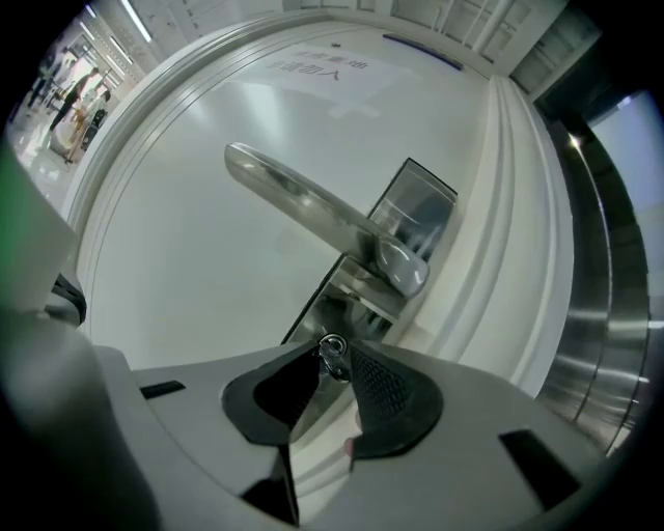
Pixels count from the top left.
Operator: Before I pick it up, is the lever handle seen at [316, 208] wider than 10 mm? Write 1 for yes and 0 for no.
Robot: 1
